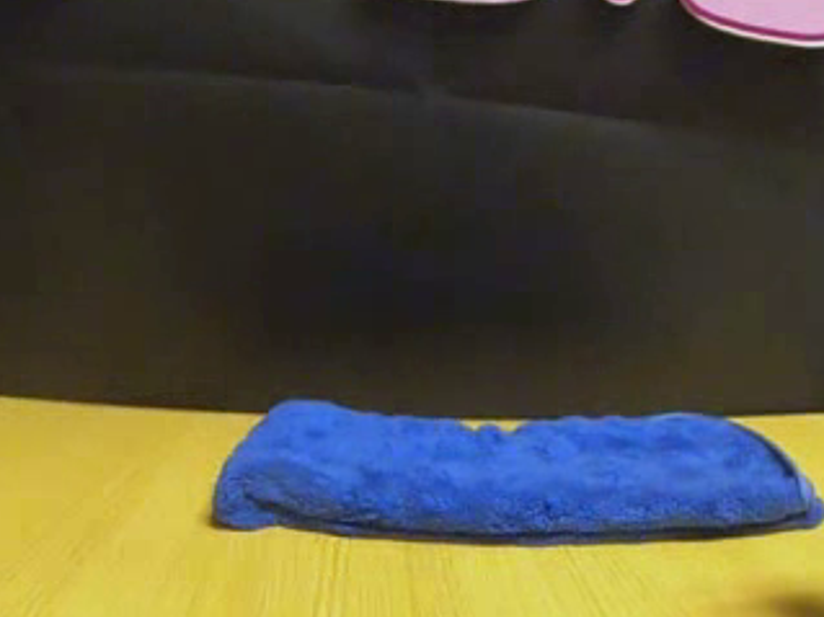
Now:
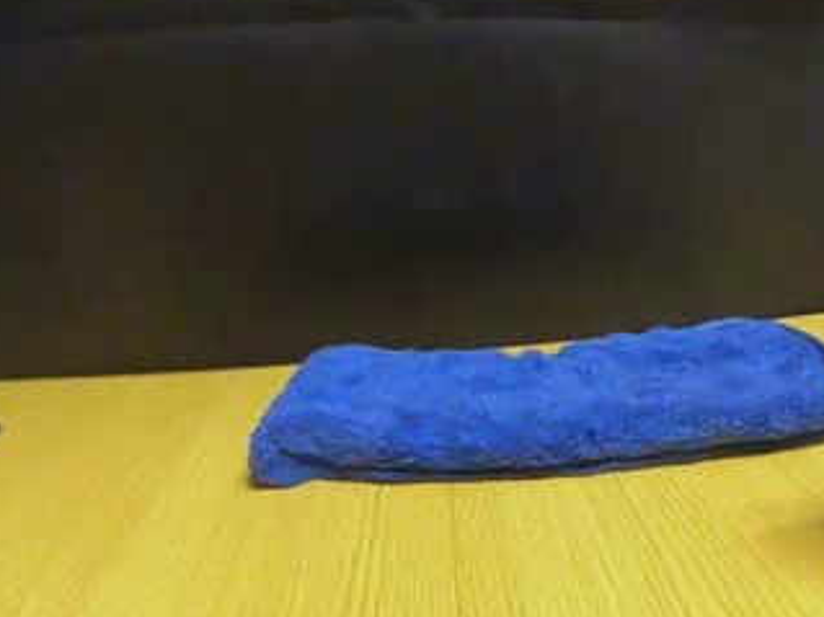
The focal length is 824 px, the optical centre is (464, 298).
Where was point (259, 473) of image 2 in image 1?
[221, 514]
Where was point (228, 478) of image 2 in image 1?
[189, 516]
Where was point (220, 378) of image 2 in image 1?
[181, 418]
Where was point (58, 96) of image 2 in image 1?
[62, 120]
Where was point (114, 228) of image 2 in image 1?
[96, 257]
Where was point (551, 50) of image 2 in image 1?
[544, 137]
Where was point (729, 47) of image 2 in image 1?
[712, 151]
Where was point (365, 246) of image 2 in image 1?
[338, 305]
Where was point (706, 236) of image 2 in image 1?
[665, 328]
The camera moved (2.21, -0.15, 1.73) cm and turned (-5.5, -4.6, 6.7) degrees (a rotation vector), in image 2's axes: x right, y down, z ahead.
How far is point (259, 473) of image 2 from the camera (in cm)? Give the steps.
Same point in image 1: (221, 514)
Lens distortion: too large to triangulate
Depth by eye ≈ 37.6 cm
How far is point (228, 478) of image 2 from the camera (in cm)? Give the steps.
Same point in image 1: (189, 516)
Lens distortion: too large to triangulate
Depth by eye ≈ 39.0 cm
